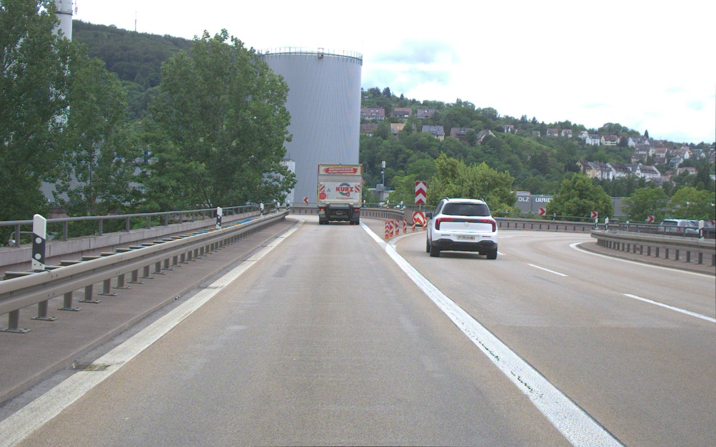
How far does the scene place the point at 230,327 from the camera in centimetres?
1546

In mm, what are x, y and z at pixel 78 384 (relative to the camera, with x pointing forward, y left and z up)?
(10530, 2284, -1355)

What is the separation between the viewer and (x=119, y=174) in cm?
7525

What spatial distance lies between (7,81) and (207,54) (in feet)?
40.8

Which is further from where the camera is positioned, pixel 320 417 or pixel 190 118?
pixel 190 118

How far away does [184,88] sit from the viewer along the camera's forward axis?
78.7 meters

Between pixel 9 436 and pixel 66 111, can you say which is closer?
pixel 9 436

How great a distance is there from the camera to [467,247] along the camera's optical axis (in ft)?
113

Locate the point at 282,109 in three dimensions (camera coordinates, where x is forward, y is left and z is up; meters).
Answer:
(78.87, 4.51, 6.72)

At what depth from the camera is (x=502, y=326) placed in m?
16.1

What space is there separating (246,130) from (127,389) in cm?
6786

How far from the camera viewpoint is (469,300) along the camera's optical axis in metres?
20.3

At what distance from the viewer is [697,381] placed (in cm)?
1122

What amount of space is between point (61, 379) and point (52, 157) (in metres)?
67.6

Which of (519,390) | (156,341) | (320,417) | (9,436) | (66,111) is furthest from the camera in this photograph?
(66,111)

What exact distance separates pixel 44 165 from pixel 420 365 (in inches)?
2639

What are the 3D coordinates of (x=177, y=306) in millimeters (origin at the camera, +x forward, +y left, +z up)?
(18026, 2516, -1228)

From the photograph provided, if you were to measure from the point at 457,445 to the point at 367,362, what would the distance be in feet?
13.7

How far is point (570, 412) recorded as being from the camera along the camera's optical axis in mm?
9437

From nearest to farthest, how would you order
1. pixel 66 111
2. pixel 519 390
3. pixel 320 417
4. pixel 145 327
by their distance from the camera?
pixel 320 417 → pixel 519 390 → pixel 145 327 → pixel 66 111

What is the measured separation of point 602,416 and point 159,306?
362 inches

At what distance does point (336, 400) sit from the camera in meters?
9.89

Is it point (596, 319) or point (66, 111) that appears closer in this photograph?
point (596, 319)
